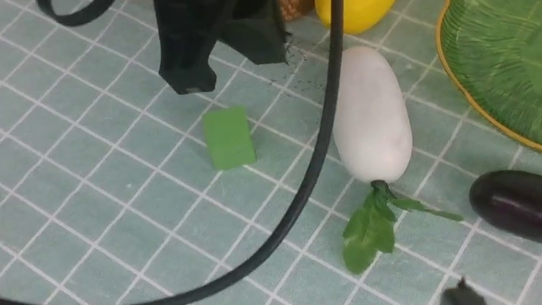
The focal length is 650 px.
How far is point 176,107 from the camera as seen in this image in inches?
22.64

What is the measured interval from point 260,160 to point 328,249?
98 mm

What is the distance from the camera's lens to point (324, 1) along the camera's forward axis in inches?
22.08

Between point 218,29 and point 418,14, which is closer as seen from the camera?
point 218,29

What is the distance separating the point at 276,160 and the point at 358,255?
10.8cm

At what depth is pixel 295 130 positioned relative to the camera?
0.54 m

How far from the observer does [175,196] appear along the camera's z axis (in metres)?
0.53

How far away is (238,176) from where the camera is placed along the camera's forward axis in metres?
0.53

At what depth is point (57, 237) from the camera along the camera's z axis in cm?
52.0

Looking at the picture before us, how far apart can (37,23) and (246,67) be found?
230mm

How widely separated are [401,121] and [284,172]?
10.2 cm

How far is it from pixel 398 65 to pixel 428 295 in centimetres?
20.7

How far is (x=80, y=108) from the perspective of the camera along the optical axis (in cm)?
59.0

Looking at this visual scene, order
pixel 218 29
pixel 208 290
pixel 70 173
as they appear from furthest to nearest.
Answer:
1. pixel 70 173
2. pixel 208 290
3. pixel 218 29

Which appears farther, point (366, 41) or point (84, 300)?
point (366, 41)

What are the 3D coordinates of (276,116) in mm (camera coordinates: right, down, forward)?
(5, -30, 554)

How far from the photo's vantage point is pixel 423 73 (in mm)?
556

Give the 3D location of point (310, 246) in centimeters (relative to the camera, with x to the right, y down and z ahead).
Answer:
(3.0, 7.0, 48.6)

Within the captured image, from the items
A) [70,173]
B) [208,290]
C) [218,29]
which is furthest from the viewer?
[70,173]

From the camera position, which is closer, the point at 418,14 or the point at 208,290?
the point at 208,290

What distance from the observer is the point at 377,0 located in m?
0.55

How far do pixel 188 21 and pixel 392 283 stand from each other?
0.25 m

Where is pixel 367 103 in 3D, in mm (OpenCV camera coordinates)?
(72, -36, 486)
